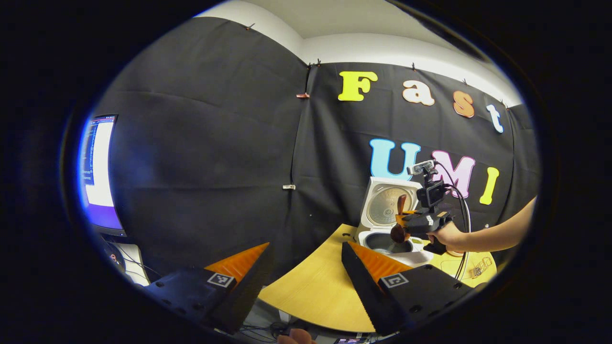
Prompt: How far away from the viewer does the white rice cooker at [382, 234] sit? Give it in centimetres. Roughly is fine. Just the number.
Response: 57

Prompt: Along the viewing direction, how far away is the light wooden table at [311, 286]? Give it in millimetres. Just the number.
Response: 400

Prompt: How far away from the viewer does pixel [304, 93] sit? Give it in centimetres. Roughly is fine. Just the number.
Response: 108

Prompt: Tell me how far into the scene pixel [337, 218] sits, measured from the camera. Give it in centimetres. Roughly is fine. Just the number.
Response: 109

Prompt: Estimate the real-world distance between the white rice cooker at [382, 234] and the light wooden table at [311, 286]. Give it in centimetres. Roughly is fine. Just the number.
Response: 39

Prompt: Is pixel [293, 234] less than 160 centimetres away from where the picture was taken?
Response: yep

